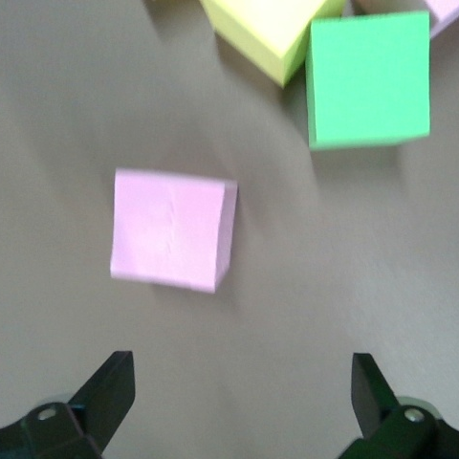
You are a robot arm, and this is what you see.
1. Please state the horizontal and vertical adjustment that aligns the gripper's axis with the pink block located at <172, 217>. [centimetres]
Left by 4.2 centimetres, then up by 6.7 centimetres
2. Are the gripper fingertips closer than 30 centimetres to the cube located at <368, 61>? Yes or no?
Yes
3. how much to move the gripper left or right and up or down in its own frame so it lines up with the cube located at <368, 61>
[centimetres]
Right by 6.3 centimetres, then up by 14.8 centimetres
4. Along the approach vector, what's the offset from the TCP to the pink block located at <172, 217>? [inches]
Approximately 2.0 inches
